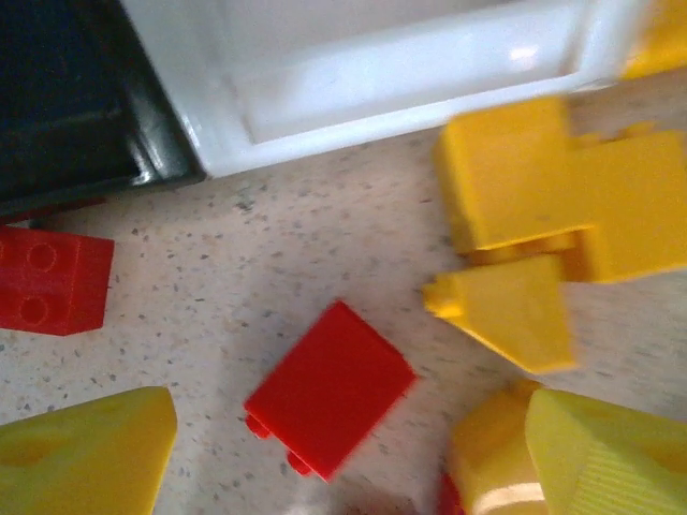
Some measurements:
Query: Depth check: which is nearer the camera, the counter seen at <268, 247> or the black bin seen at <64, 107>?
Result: The black bin is nearer the lens.
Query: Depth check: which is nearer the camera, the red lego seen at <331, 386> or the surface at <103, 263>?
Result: The red lego seen at <331, 386> is nearer the lens.
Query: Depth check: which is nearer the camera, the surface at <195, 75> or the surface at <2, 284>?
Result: The surface at <195, 75> is nearer the lens.
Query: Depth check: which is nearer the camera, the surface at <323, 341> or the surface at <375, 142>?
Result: The surface at <323, 341> is nearer the lens.
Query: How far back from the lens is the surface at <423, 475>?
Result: 14.3 centimetres from the camera.
